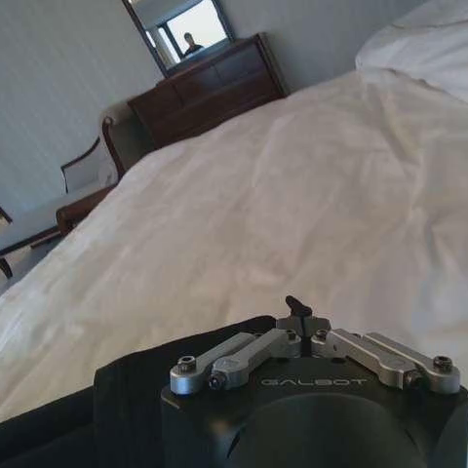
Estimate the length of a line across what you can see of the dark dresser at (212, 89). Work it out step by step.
Actual size: about 113.0 cm
Opposite edges: (142, 121), (271, 63)
Apparent size = sqrt((271 - 142)^2 + (121 - 63)^2) = 141 px
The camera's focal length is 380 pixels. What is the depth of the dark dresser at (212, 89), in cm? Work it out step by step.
Distance = focal length * actual size / apparent size = 380 * 113.0 / 141 = 304.5 cm
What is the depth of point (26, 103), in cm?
349.2
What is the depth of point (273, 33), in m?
3.144
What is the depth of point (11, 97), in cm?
347.3
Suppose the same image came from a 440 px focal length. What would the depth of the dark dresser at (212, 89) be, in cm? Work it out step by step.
Distance = focal length * actual size / apparent size = 440 * 113.0 / 141 = 352.6 cm
